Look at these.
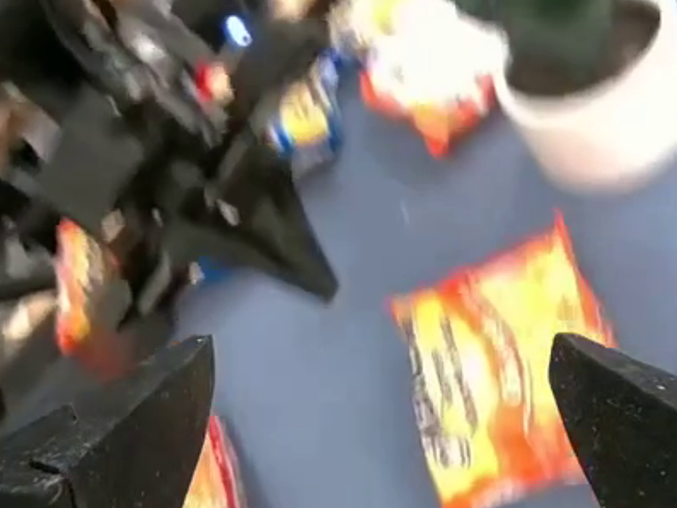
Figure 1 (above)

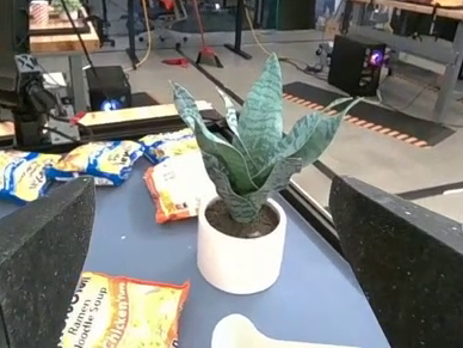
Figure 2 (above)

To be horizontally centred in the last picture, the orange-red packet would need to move right.
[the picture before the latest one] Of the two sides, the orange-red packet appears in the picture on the right.
